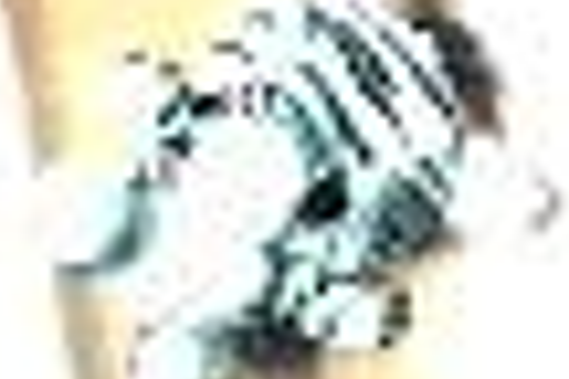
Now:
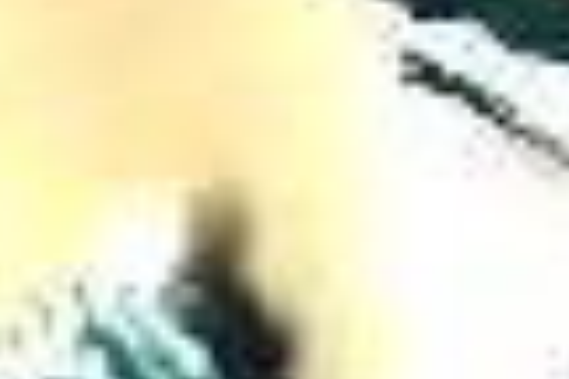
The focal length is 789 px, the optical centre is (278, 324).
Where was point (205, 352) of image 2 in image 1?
[434, 52]
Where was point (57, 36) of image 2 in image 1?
out of view
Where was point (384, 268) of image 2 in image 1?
out of view
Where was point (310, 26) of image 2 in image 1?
out of view
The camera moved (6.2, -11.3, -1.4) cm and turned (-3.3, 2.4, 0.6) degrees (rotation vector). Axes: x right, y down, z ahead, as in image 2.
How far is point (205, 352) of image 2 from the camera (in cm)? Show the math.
Match in image 1: (434, 52)
Lens distortion: too large to triangulate
Depth ≈ 26.1 cm
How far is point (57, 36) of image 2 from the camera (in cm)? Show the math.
Match in image 1: out of view, so can't triangulate
Depth ≈ 32.4 cm
